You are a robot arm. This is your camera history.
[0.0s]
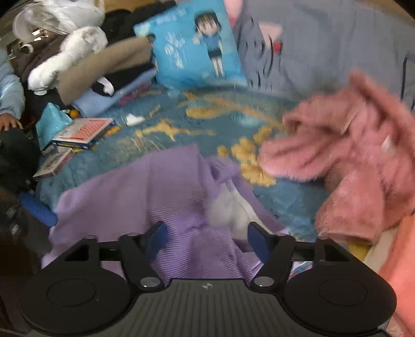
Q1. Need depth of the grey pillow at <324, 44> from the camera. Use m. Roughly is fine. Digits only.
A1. 0.39

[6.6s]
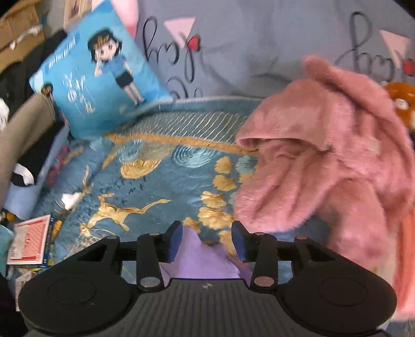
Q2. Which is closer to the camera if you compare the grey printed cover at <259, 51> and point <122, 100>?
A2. grey printed cover at <259, 51>

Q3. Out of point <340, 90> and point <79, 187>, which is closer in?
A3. point <340, 90>

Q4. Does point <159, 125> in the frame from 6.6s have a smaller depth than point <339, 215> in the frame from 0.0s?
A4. no

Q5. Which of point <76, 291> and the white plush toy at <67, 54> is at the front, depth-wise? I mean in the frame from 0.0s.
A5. point <76, 291>

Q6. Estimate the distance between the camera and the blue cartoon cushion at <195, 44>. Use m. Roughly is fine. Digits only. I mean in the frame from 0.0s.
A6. 0.54

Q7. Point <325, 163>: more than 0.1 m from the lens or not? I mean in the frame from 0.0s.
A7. yes

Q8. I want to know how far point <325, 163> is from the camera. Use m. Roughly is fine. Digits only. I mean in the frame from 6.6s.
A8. 0.23

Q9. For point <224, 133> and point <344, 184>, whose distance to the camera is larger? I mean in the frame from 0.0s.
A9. point <224, 133>

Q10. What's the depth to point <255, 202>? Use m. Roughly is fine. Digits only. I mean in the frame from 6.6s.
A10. 0.26

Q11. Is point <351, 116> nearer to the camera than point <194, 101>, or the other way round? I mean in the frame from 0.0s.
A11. point <351, 116>

